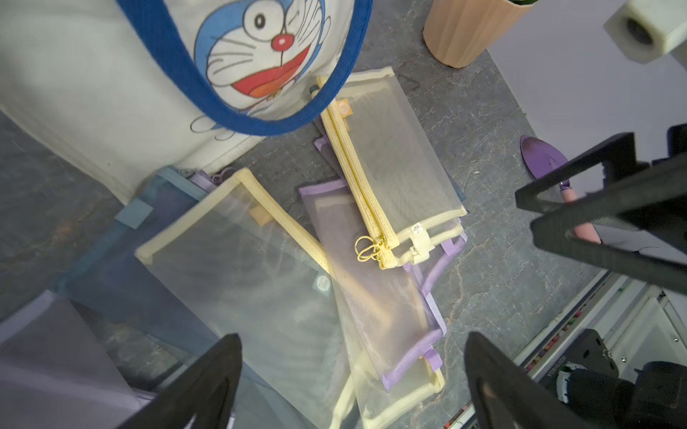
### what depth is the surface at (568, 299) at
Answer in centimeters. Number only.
37.5

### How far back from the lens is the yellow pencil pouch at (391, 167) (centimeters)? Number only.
30.0

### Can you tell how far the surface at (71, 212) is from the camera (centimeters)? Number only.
22.8

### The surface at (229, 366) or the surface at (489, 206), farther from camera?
surface at (489, 206)

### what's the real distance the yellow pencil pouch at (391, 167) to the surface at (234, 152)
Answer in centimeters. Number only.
18.9

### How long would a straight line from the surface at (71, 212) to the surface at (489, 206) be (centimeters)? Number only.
51.0

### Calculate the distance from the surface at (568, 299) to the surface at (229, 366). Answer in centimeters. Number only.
49.2

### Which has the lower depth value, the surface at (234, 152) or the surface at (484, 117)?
surface at (234, 152)

